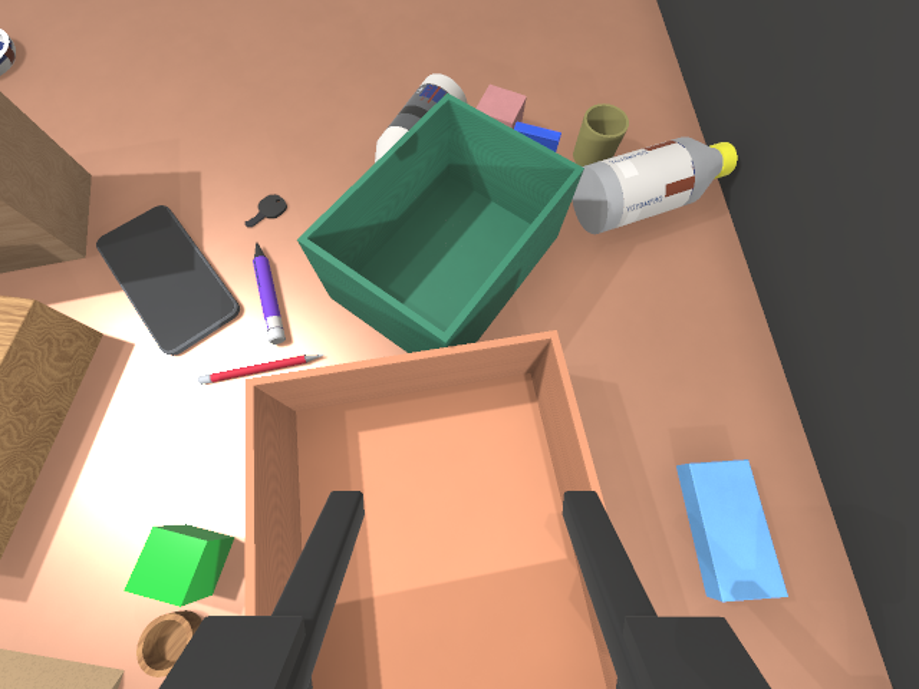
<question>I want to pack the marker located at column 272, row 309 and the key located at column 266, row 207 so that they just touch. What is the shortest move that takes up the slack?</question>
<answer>roughly 23 mm</answer>
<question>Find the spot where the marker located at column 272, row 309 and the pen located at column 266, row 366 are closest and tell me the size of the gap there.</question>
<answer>roughly 15 mm</answer>
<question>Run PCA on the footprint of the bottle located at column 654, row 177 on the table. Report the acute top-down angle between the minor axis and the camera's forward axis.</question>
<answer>roughly 21°</answer>
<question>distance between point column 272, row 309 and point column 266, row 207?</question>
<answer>roughly 113 mm</answer>
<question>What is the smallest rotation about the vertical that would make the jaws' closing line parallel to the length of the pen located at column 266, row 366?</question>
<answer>roughly 13°</answer>
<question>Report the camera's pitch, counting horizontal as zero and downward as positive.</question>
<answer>roughly 69°</answer>
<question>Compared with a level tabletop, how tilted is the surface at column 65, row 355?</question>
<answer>roughly 90°</answer>
